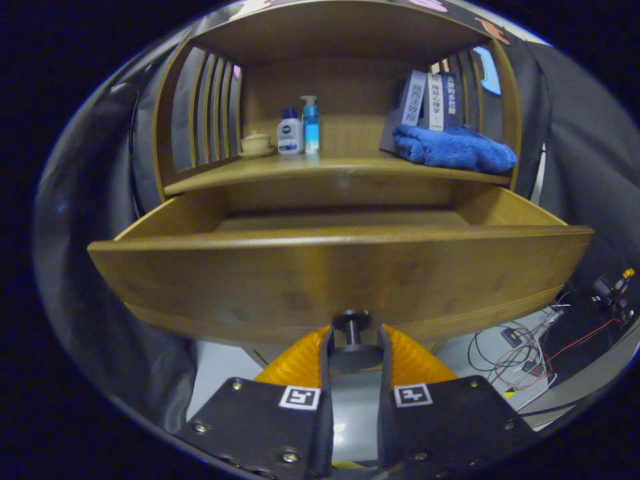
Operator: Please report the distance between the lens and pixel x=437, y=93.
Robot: That's 0.343m.
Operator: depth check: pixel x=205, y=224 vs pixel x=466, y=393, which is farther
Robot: Probably pixel x=205, y=224.
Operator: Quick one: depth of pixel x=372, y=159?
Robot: About 0.330m from the camera.
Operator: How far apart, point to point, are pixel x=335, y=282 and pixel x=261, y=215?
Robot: The distance is about 0.346m.
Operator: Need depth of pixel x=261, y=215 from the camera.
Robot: The camera is 0.444m from pixel x=261, y=215.
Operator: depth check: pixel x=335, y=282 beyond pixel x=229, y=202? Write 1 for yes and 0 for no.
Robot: 0
